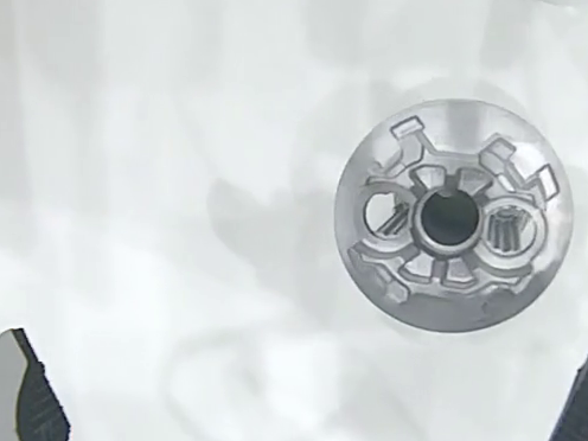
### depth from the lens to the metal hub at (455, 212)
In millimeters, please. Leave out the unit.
137

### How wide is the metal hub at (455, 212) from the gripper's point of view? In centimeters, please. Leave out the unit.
5.7

